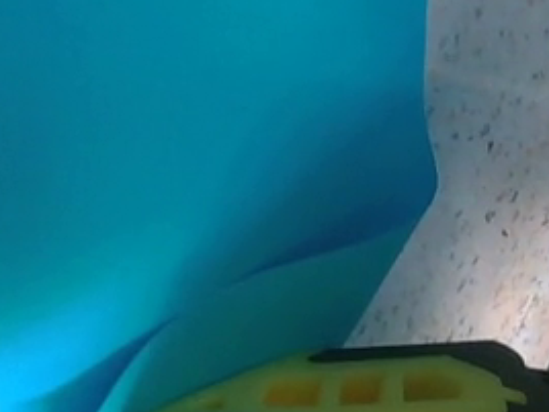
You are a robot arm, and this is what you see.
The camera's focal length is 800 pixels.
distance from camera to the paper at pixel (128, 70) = 4.2 in
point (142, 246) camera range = 4.7 in
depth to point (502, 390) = 5.1 in
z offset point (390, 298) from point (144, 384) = 1.8 in
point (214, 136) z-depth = 4.8 in
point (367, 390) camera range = 5.5 in
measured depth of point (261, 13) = 4.7 in
